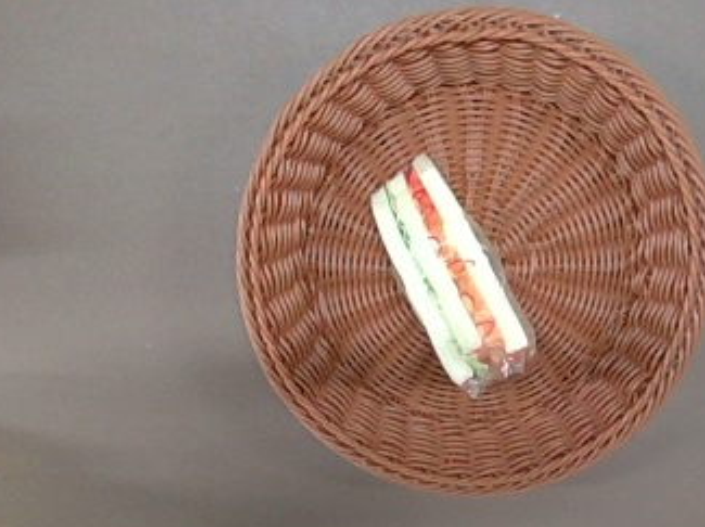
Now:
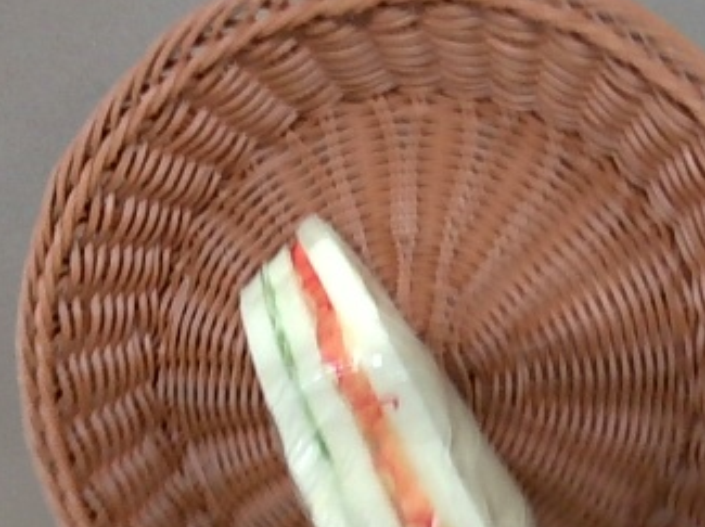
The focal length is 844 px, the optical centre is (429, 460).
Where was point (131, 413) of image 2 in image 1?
[291, 267]
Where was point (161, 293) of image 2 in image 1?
[315, 194]
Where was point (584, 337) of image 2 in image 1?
[572, 242]
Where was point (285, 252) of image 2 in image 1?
[401, 174]
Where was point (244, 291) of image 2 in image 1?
[373, 196]
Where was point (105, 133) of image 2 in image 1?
[313, 94]
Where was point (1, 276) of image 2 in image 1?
[208, 173]
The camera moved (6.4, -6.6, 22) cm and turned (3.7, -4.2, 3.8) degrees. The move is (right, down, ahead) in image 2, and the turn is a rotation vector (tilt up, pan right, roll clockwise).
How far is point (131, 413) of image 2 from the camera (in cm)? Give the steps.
Same point in image 1: (291, 267)
Lens distortion: small
Without the rotation = (291, 267) rotated by (-3.7, 4.2, -3.8) degrees = (345, 332)
Disparity in x = 345 − 131 = 214 px
Pixels from centre = 345 − 429 = -84 px
Depth = (focal length × move right − pixels from centre × move ahead) ÷ disparity = (844 × 6.4 − (-84) × 22) ÷ 214 = (5401.6 − (-1848)) ÷ 214 = 7249.6 ÷ 214 = 33.9 cm
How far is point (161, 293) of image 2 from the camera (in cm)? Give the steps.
Same point in image 1: (315, 194)
Lens distortion: small
Without the rotation = (315, 194) rotated by (-3.7, 4.2, -3.8) degrees = (364, 260)
Disparity in x = 364 − 161 = 203 px
Pixels from centre = 364 − 429 = -65 px
Depth = (focal length × move right − pixels from centre × move ahead) ÷ disparity = (844 × 6.4 − (-65) × 22) ÷ 203 = (5401.6 − (-1430)) ÷ 203 = 6831.6 ÷ 203 = 33.7 cm
